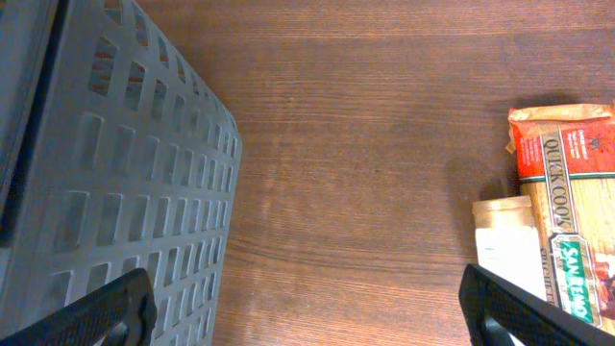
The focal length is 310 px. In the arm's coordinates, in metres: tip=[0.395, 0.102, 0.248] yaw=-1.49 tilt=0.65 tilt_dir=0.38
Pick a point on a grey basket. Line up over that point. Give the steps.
Grey basket: at (127, 191)
Where the gripper would land: (357, 241)
Offset right in the picture ≈ -0.117 m
Offset up in the picture ≈ 0.035 m
Picture right, in the arm's axes = (cos(yaw), sin(yaw)) = (cos(-1.49), sin(-1.49)) = (0.081, -0.997)
Picture up, in the arm's axes = (-sin(yaw), cos(yaw)) = (0.997, 0.081)
Move = offset right * picture right + offset up * picture up = -0.117 * (0.081, -0.997) + 0.035 * (0.997, 0.081) = (0.025, 0.119) m
New position = tip + move = (0.395, 0.102) + (0.025, 0.119) = (0.420, 0.221) m
Length of the move = sqrt(0.025^2 + 0.119^2) = 0.122 m
Lined up to begin with (within 0.02 m)? 0.122 >= 0.02, so no
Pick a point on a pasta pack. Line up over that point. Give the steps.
Pasta pack: at (562, 135)
Where the gripper would land: (357, 241)
Offset right in the picture ≈ 0.193 m
Offset up in the picture ≈ 0.103 m
Picture right, in the arm's axes = (cos(yaw), sin(yaw)) = (cos(-1.49), sin(-1.49)) = (0.081, -0.997)
Picture up, in the arm's axes = (-sin(yaw), cos(yaw)) = (0.997, 0.081)
Move = offset right * picture right + offset up * picture up = 0.193 * (0.081, -0.997) + 0.103 * (0.997, 0.081) = (0.118, -0.184) m
New position = tip + move = (0.395, 0.102) + (0.118, -0.184) = (0.513, -0.082) m
Length of the move = sqrt(0.118^2 + (-0.184)^2) = 0.219 m
Lined up to begin with (within 0.02 m)? 0.219 >= 0.02, so no
